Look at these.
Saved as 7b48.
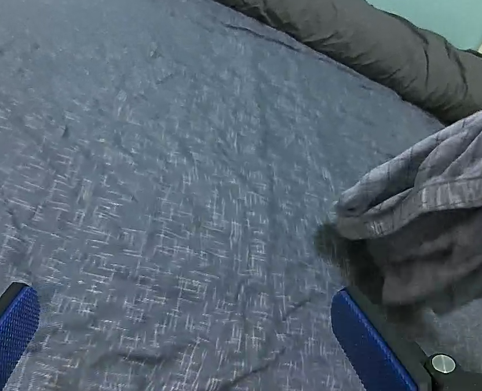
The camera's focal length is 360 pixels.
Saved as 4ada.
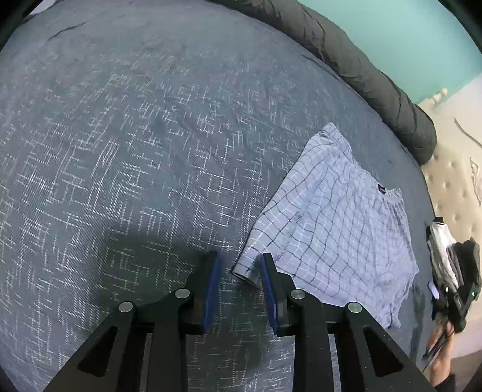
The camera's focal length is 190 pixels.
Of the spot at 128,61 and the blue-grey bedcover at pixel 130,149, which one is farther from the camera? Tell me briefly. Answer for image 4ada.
Farther: the spot at 128,61
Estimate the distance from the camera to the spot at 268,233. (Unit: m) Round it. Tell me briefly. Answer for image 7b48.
Somewhere near 0.34 m.
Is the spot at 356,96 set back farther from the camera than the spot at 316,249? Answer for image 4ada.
Yes
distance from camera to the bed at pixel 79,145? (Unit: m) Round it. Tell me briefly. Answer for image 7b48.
0.30 m, roughly.
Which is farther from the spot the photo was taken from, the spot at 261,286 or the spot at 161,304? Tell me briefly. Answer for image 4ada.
That's the spot at 261,286.
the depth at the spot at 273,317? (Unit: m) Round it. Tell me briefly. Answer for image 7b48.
Approximately 0.28 m.
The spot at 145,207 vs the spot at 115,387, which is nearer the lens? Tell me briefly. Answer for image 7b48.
The spot at 115,387 is in front.
